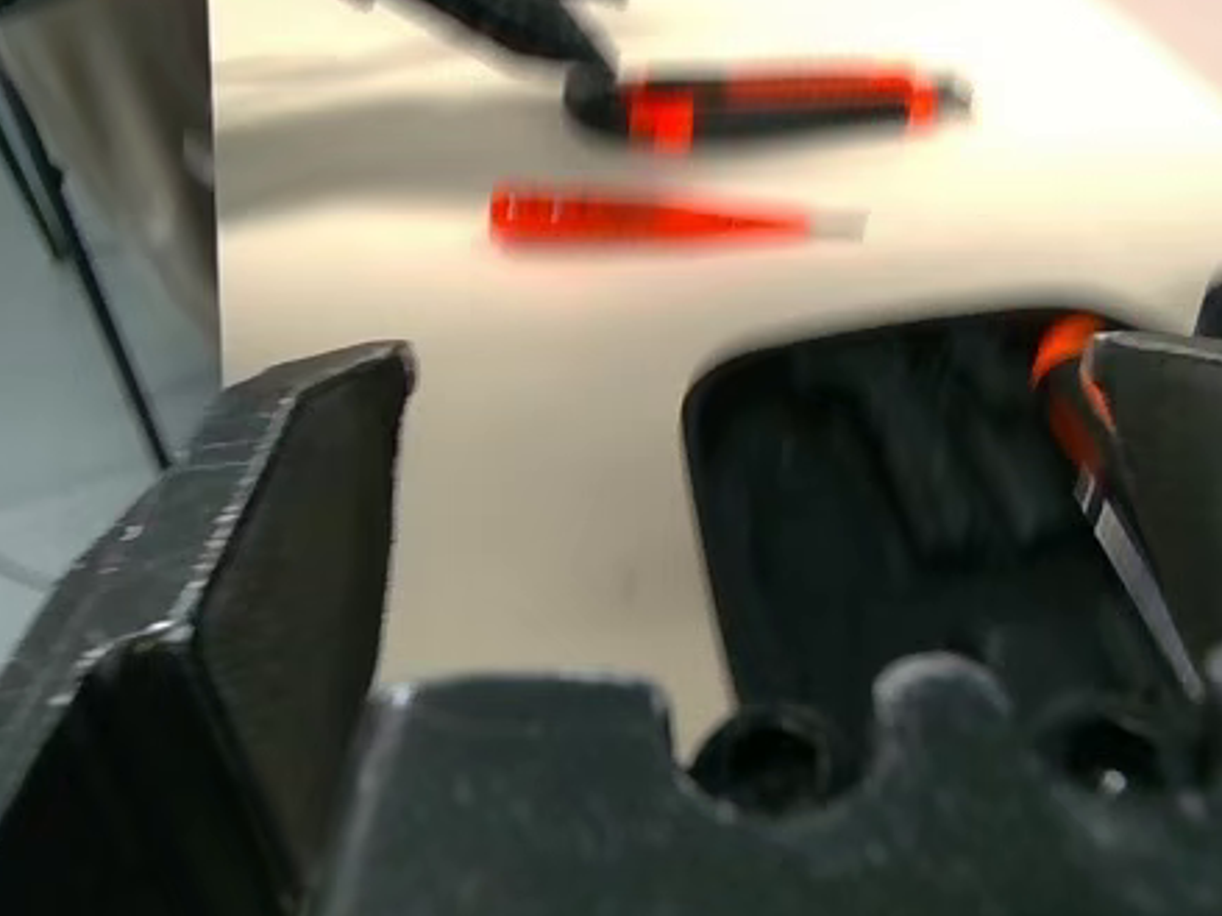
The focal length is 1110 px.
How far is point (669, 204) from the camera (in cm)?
36.0
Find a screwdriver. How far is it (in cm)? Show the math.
Position in the image: (672, 112)
Endpoints: (566, 108), (944, 111)
Size in pixels = sqrt((944 - 566)**2 + (111 - 108)**2) = 378 px
Real size ~ 14.3 cm
Depth = focal length * real size / size in pixels = 1110 * 14.3 / 378 = 42.0 cm
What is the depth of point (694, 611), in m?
0.255
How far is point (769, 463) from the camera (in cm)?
27.3
